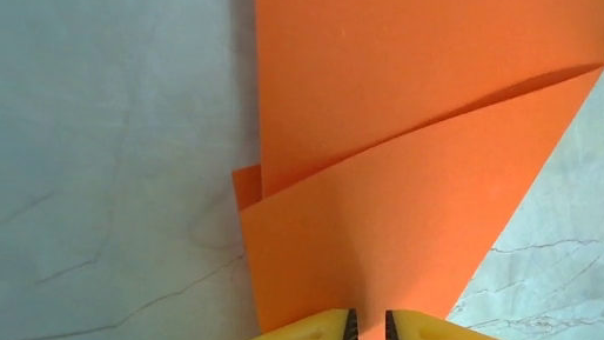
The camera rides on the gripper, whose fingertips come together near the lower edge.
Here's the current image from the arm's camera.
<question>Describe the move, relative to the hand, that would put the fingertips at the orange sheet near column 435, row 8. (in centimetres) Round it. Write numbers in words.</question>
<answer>One centimetre right, six centimetres up and two centimetres forward</answer>
